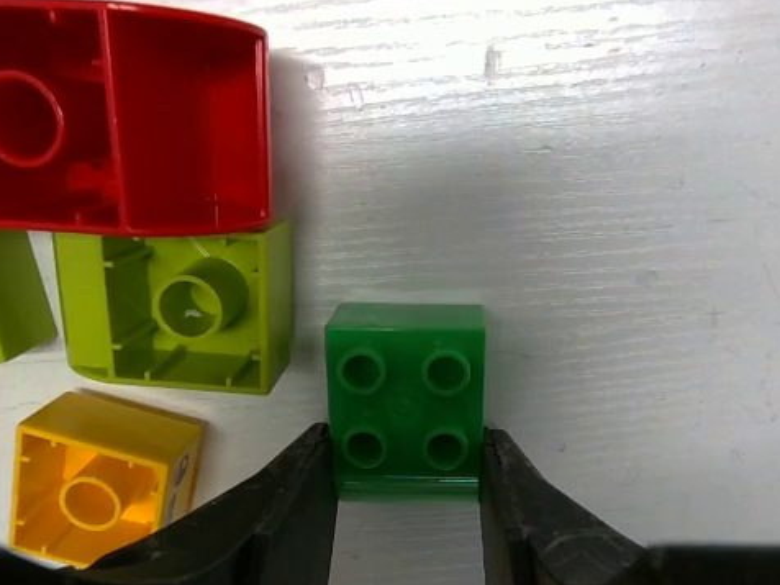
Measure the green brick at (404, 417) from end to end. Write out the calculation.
Real span ≈ 4.1 cm
Opposite edges: (404, 305), (404, 497)
Span in pixels = 497 − 305 = 192 px
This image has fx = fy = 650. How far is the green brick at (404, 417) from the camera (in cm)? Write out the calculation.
Depth = focal length × real span / span in pixels = 650 × 4.1 / 192 = 13.9 cm
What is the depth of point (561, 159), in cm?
13.1
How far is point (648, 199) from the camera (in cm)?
13.3
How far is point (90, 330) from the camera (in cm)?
12.5
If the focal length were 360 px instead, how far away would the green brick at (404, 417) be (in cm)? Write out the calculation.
Depth = focal length × real span / span in pixels = 360 × 4.1 / 192 = 7.7 cm
